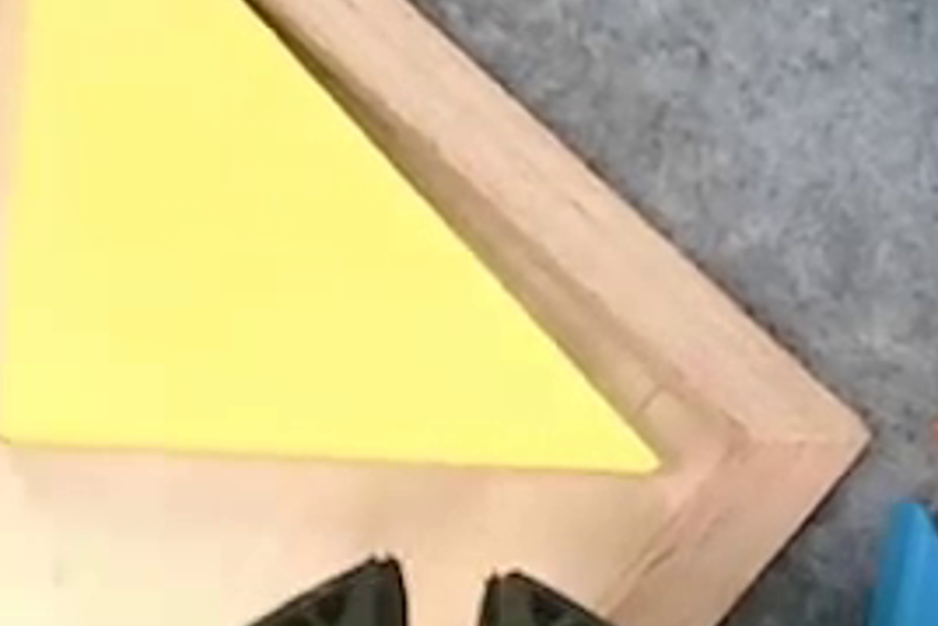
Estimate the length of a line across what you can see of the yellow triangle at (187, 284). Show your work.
Actual size ≈ 4.8 cm
Edges: (12, 442), (361, 129)
Size in the image = √((361 − 12)² + (442 − 129)²) = 469 px
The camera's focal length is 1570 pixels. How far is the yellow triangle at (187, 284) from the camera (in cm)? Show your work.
Depth = focal length × actual size ÷ size in the image = 1570 × 4.8 ÷ 469 = 16.1 cm
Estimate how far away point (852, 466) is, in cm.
17.9
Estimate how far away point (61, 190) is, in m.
0.162
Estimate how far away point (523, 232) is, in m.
0.170
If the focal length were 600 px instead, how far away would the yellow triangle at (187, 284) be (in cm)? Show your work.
Depth = focal length × actual size ÷ size in the image = 600 × 4.8 ÷ 469 = 6.1 cm
